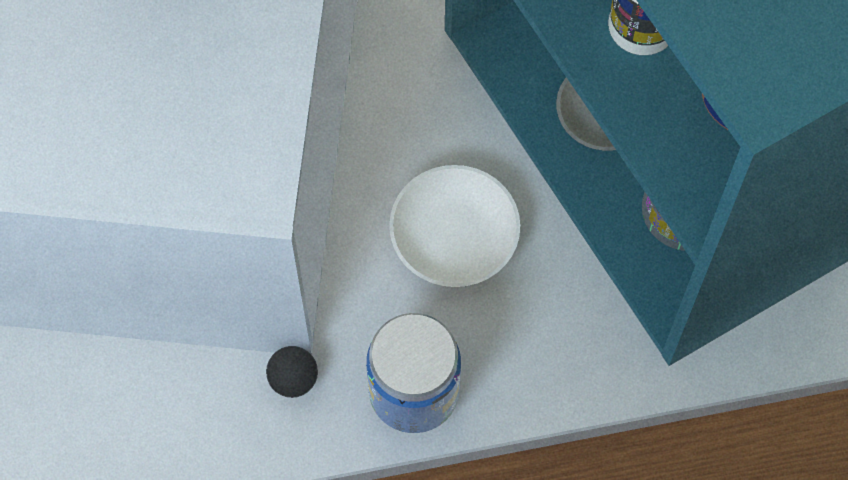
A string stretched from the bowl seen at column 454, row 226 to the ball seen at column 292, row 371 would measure 0.2 meters.
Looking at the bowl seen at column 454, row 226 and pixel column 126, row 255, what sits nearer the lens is pixel column 126, row 255.
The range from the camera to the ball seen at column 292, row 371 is 1.5 meters.
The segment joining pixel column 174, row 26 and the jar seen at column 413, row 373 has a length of 0.3 meters.
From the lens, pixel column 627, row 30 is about 1.4 meters away.
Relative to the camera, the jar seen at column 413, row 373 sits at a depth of 1.4 meters.
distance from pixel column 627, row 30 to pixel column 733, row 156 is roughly 0.1 meters
